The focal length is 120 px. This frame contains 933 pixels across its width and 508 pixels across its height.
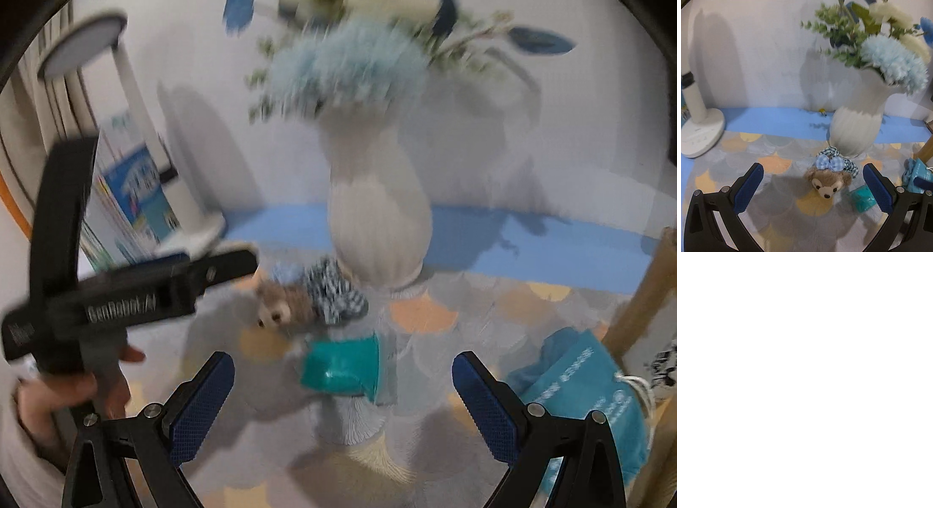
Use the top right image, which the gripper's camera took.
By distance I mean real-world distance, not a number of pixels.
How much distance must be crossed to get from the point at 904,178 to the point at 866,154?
0.382ft

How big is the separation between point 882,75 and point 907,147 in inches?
12.43

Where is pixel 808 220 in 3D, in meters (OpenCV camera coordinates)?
(0.000, 0.136, 0.134)

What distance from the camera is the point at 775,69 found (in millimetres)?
247

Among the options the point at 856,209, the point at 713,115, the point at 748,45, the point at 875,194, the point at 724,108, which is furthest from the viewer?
the point at 724,108

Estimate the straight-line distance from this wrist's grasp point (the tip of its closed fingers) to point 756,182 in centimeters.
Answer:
6.5

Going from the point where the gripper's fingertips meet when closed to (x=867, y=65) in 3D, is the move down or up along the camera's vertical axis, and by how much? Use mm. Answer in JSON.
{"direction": "up", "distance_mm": 108}

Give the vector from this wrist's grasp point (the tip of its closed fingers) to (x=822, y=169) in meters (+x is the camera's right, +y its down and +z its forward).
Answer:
(0.016, 0.022, 0.028)

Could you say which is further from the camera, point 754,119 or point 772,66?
point 754,119

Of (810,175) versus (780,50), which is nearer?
(810,175)

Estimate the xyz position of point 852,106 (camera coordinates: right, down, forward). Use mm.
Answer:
(69, -29, 170)

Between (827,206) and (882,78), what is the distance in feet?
0.627

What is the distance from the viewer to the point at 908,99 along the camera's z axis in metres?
0.345

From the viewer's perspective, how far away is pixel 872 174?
8.4 centimetres

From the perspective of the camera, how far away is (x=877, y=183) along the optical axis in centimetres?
7.3

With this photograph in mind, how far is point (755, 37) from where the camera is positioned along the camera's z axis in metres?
0.184

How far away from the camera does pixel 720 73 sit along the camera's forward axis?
8.71 inches

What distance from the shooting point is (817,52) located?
9.00 inches

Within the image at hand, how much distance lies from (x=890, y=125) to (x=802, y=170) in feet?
1.144

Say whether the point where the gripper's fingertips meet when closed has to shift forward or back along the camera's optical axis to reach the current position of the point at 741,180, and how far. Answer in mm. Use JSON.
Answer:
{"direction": "back", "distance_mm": 55}

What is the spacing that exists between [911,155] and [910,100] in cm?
24.6

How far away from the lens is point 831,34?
132 mm

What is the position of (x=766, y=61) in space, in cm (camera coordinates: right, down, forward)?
(-9.2, -14.4, 23.0)

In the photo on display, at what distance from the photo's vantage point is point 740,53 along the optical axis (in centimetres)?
20.2

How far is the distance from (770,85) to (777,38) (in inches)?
4.56

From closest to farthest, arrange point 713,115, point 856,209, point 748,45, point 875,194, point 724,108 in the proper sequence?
point 875,194 < point 856,209 < point 748,45 < point 713,115 < point 724,108

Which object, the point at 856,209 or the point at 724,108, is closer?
the point at 856,209
